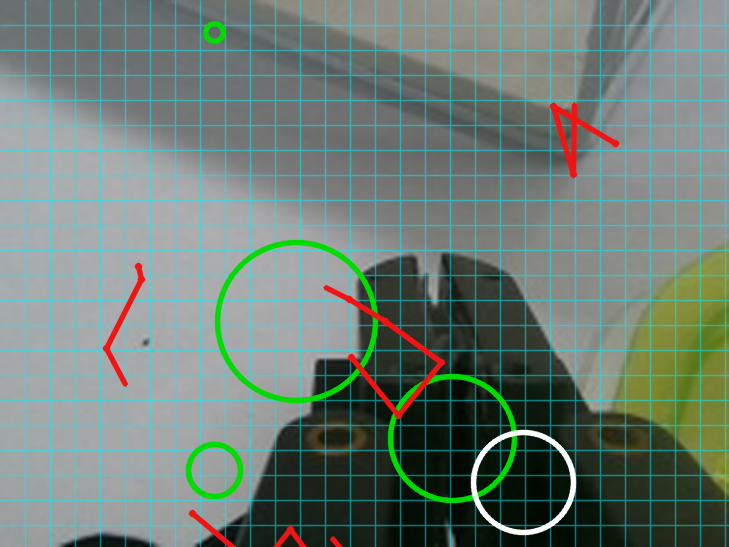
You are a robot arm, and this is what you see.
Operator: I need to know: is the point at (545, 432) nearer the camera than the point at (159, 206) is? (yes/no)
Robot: Yes
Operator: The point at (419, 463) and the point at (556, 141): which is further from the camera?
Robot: point at (556, 141)
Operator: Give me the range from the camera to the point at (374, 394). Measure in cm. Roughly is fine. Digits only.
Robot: 8
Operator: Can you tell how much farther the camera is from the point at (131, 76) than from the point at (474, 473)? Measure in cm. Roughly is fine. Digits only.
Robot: 12
